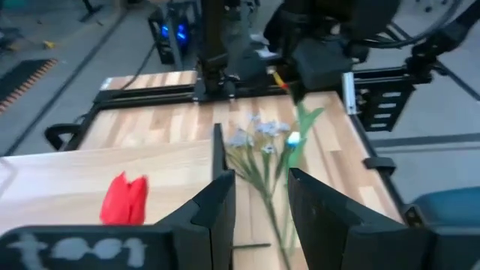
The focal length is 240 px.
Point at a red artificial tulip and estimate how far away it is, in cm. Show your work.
Pixel: (122, 212)
Opposite edges: (105, 197), (145, 201)
Apparent size = √((145 − 105)² + (201 − 197)²) = 40 px
True size ≈ 3.0 cm
Distance from the camera = focal length × true size ÷ apparent size = 240 × 3.0 ÷ 40 = 18.0 cm
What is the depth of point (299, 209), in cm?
9.0
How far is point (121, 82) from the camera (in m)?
0.842
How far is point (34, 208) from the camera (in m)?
0.341
